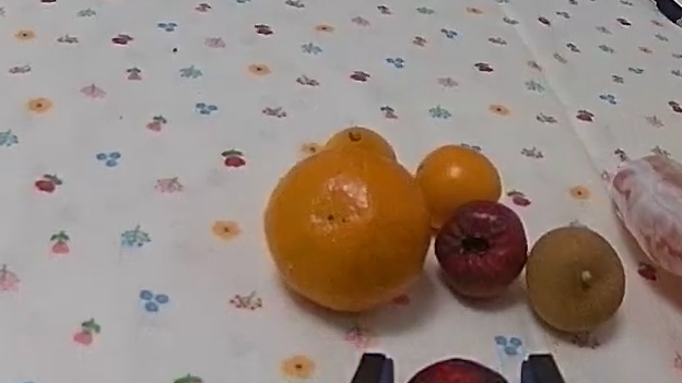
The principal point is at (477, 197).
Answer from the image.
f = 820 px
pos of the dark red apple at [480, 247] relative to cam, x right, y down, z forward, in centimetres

(0.4, 1.7, 20.7)

